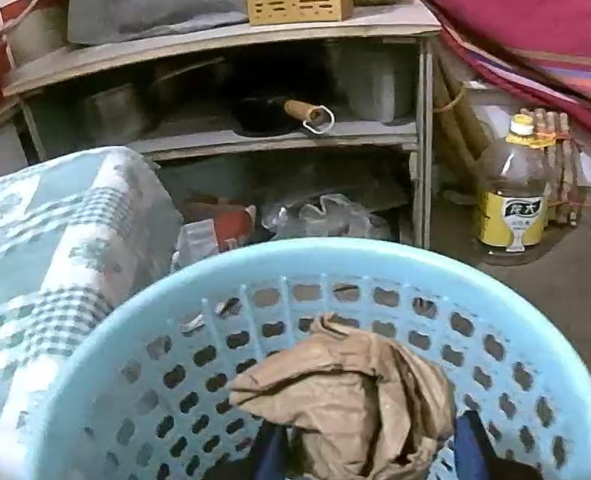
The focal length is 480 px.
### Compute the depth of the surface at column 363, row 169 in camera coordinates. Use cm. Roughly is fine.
103 cm.

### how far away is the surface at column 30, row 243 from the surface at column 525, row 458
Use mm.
397 mm.

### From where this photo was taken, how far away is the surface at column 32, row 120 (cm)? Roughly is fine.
81 cm.

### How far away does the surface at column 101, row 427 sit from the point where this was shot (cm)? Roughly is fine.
21 cm.

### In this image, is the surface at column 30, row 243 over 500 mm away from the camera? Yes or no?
No.

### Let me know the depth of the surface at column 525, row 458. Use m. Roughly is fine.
0.20 m.

